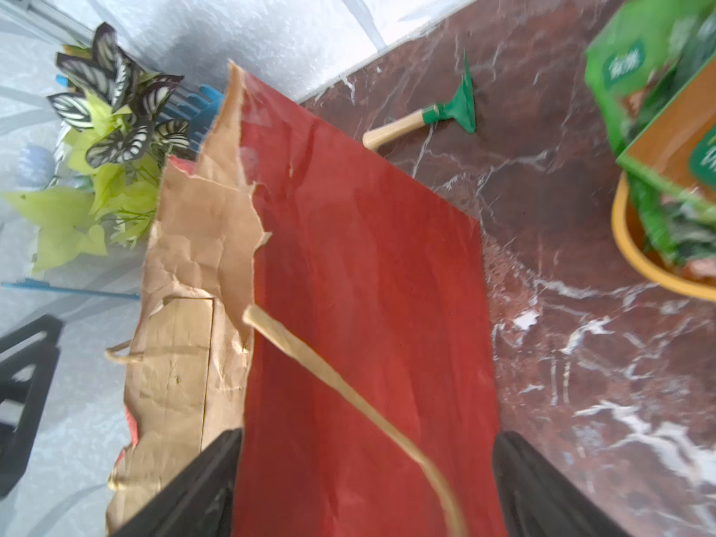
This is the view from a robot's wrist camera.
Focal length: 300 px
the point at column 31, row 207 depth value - 35.8 cm
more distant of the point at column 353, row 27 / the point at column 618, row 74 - the point at column 353, row 27
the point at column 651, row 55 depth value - 18.8 cm
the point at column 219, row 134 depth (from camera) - 15.3 cm
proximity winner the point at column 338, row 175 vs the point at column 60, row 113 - the point at column 338, row 175
